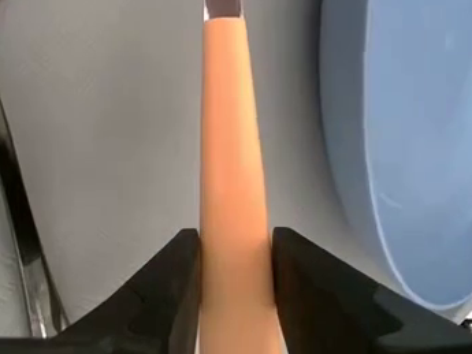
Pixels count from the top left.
For the hand to aim right at the fork at pixel column 234, row 155, up or down according to its camera?
[a] down
[b] up
b
